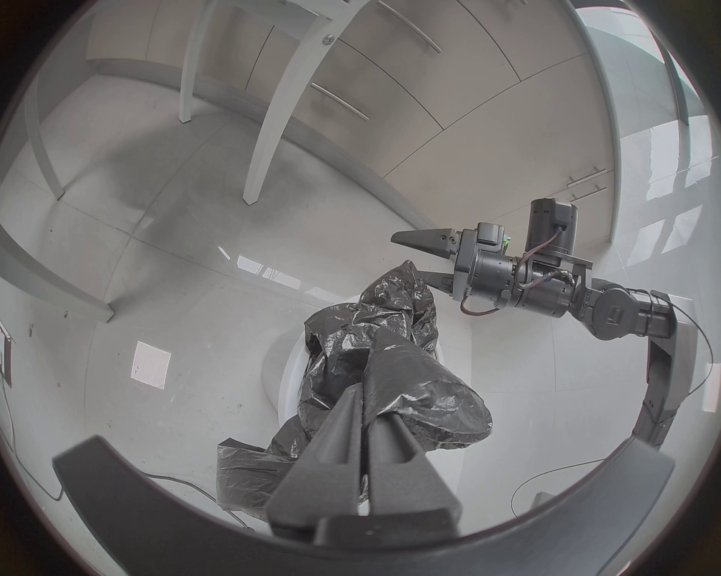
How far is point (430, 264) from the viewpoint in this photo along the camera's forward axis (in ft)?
2.632

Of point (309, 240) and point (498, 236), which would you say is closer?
point (498, 236)

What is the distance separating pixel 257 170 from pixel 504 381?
1120 mm

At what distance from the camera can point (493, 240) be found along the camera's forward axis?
0.204m

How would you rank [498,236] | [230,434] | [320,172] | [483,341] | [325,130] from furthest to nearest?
1. [483,341]
2. [320,172]
3. [325,130]
4. [230,434]
5. [498,236]

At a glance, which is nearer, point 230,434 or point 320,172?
point 230,434

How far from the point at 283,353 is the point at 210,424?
0.199 meters

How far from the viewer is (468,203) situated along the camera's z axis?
1.824ft

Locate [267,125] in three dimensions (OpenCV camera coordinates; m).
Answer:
(-0.139, -0.244, 0.217)

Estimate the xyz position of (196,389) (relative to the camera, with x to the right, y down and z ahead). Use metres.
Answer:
(-0.286, 0.173, 0.249)

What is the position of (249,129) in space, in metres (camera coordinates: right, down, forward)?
(-0.318, -0.452, 0.402)

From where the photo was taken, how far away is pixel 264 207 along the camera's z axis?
40.3cm

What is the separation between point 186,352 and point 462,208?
812 mm

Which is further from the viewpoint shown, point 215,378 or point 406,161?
point 406,161

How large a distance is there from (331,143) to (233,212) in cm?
32.3

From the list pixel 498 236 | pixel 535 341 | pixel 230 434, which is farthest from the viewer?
pixel 535 341

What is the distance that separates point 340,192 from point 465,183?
1.255ft

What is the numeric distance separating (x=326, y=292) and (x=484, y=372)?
0.846m

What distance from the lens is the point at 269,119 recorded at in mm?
209

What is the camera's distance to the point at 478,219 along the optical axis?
611mm

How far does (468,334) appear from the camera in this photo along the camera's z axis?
915 millimetres

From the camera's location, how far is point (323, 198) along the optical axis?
51.8cm

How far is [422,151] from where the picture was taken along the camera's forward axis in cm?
43.2
